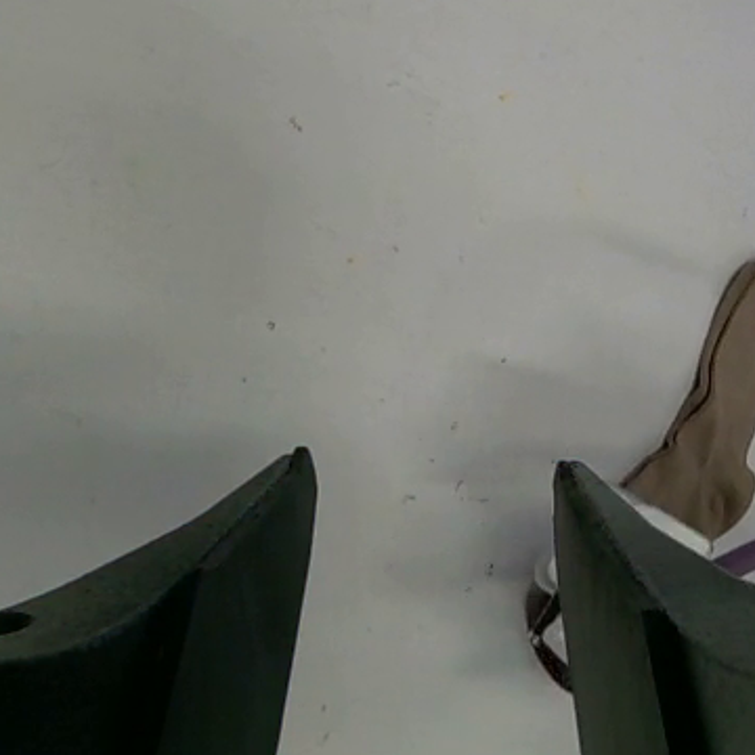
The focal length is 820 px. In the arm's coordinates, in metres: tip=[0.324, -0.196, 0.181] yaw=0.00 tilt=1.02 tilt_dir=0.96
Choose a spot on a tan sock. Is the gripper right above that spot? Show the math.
Tan sock: pixel (699, 477)
Where the gripper would land: (105, 384)
Offset right in the image: about 0.344 m
Offset up in the image: about -0.082 m
Image right, in the arm's axes = (cos(yaw), sin(yaw)) = (cos(0.00), sin(0.00)) = (1.000, 0.000)
Image up, in the arm's axes = (-sin(yaw), cos(yaw)) = (0.000, 1.000)
Move = offset right * image right + offset up * image up = 0.344 * (1.000, 0.000) + (-0.082) * (0.000, 1.000) = (0.344, -0.082) m
Goal = tip + move = (0.324, -0.196) + (0.344, -0.082) = (0.668, -0.278) m
Length of the move = sqrt(0.344^2 + (-0.082)^2) = 0.354 m
Lined up (within 0.02 m)? 0.354 >= 0.02, so no
